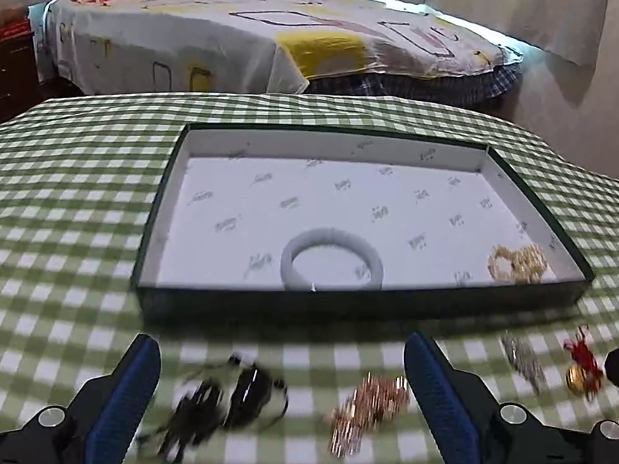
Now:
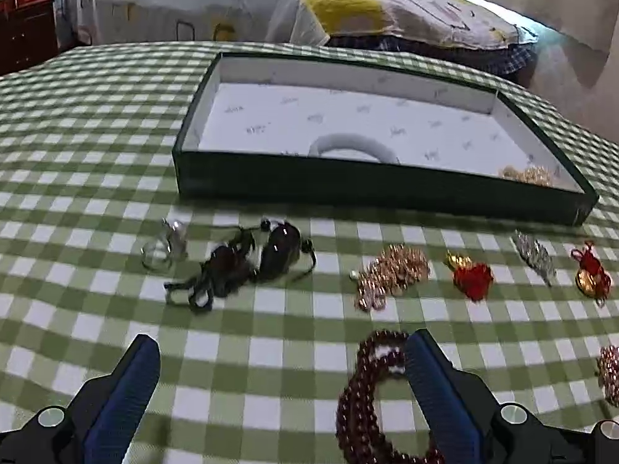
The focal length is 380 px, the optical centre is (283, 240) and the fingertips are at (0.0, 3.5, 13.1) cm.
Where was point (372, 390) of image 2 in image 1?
out of view
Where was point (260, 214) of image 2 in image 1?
[230, 345]
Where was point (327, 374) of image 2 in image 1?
out of view
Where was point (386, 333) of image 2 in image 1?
out of view
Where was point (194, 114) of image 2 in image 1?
[159, 209]
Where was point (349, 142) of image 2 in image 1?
[328, 238]
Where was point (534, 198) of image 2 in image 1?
[525, 294]
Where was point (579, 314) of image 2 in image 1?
[567, 418]
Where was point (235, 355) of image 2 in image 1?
out of view
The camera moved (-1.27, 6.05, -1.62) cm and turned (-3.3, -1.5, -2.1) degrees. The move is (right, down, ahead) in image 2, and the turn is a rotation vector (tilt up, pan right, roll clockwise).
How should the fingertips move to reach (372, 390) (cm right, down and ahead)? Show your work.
In image 1: out of view, so can't triangulate
Depth ≈ 14.7 cm
Right of the camera ≈ 3.7 cm
Down from the camera ≈ 6.3 cm
Offset = (right, down, depth) − fingertips = (3.7, 6.3, 14.7) − (0.0, 3.5, 13.1) = (3.7, 2.8, 1.6) cm
Is that point where the fingertips would close? no
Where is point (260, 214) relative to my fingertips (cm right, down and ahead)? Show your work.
In image 1: (230, 345)
Lens distortion: small
Without the rotation = (230, 345) rotated by (3.3, 1.5, 2.1) degrees = (237, 320)
Shift in y = 320 − 214 = 106 px
Pixels from centre = 320 − 240 = 80 px
Depth = (focal length × move down − pixels from centre × move ahead) / shift = (380 × 6.05 − 80 × (-1.62)) / 106 = (2299 − (-129.6)) / 106 = 2428.6 / 106 = 22.9 cm
Right of the camera = (x − centre x) × depth / focal length = (260 − 283) × 22.9 / 380 = -1.4 cm
Down from the camera = (y − centre y) × depth / focal length = (214 − 240) × 22.9 / 380 = -1.6 cm
Offset = (right, down, depth) − fingertips = (-1.4, -1.6, 22.9) − (0.0, 3.5, 13.1) = (-1.4, -5.1, 9.8) cm
Is that point where the fingertips would close? no
